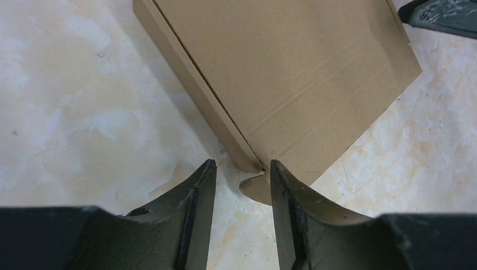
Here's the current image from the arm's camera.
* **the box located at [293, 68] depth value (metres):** 0.169
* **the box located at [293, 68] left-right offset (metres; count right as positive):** 0.036
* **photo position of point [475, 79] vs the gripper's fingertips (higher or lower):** higher
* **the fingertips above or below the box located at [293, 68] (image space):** below
